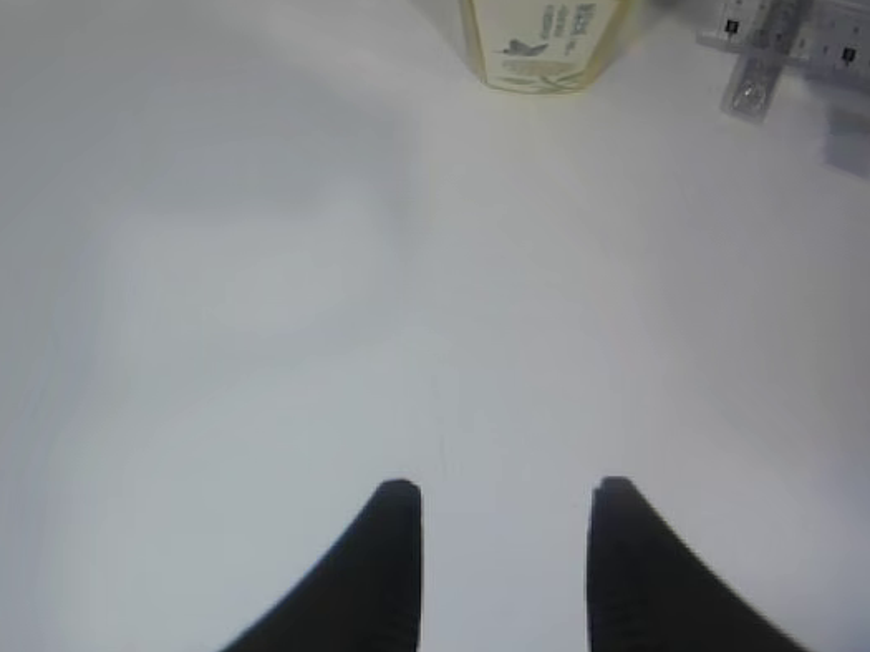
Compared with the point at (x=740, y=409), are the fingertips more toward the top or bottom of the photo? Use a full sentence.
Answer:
The fingertips are nearer the bottom of the photo than the point at (x=740, y=409).
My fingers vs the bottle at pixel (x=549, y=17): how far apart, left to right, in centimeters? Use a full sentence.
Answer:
For the fingers to line up with the bottle at pixel (x=549, y=17), the hand should shift 1.6 centimeters right.
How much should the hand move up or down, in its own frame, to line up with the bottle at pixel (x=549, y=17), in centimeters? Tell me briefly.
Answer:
The gripper should go 7.0 centimeters up.
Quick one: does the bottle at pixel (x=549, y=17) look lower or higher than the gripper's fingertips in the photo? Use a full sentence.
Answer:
In the photo, the bottle at pixel (x=549, y=17) appears higher than the gripper's fingertips.
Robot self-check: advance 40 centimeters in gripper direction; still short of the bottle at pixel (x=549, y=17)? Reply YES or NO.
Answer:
NO
